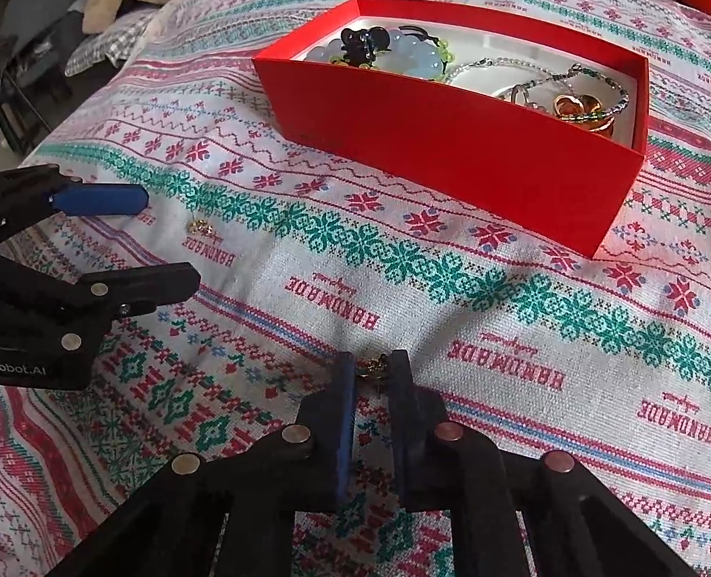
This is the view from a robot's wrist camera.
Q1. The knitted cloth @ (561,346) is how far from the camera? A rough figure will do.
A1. roughly 0.11 m

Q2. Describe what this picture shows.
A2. Two black robot grippers reach over a patterned cloth, one of them closing around a small gold-coloured item, with an open box of jewellery behind them.

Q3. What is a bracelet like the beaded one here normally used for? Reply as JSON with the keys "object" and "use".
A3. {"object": "bracelet", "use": "worn around the wrist as decoration"}

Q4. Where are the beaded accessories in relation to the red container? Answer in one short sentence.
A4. The beaded accessories are inside the red box.

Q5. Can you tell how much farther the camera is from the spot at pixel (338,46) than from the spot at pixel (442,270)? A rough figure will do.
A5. roughly 0.03 m

